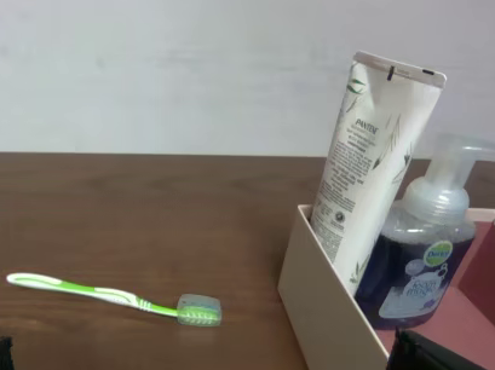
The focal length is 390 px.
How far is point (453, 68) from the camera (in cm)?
60.2
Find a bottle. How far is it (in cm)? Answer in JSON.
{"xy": [426, 236], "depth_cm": 28.3}
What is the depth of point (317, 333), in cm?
27.7
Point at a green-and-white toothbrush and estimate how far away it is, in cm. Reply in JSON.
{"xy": [197, 312], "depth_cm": 31.9}
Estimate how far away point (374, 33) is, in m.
0.558
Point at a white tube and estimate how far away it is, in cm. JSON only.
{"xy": [393, 88], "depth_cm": 23.6}
